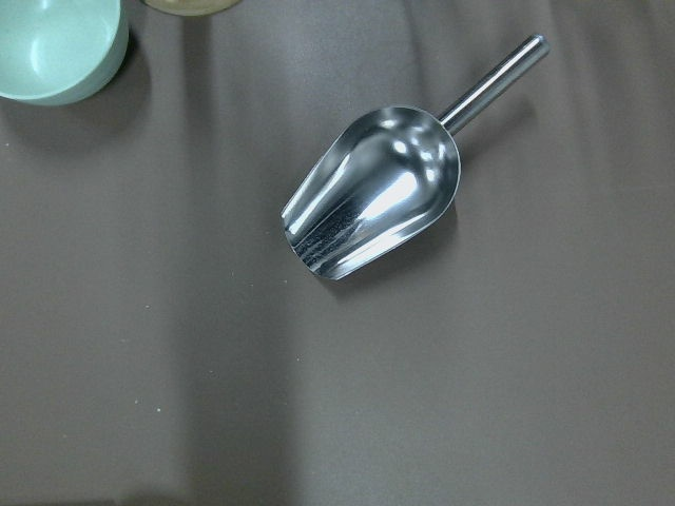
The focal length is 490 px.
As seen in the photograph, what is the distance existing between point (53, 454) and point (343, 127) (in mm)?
352

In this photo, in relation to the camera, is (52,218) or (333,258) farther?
(52,218)

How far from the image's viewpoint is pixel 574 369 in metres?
0.37

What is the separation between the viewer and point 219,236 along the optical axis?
1.311 ft

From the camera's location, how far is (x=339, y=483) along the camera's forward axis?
0.37 meters

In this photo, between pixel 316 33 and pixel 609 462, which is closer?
pixel 609 462

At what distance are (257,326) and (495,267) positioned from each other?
0.636 ft

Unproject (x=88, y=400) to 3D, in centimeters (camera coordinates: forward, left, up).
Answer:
(39.0, 20.1, -11.9)

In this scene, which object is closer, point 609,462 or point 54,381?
point 609,462

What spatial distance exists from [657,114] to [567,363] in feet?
0.70

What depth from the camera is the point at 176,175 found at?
407 millimetres

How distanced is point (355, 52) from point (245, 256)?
0.640 ft

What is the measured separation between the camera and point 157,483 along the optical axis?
14.98 inches

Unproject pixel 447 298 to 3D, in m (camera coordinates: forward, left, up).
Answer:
(0.384, -0.086, -0.037)

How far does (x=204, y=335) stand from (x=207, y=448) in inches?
3.44

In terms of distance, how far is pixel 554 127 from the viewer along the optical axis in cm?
39.4

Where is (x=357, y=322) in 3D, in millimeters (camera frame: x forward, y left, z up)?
(386, -14, -56)

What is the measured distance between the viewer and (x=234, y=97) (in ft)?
1.35

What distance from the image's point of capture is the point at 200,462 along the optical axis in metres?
0.38

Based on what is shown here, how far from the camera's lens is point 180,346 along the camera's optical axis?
15.41 inches

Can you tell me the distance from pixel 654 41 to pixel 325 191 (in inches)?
11.77
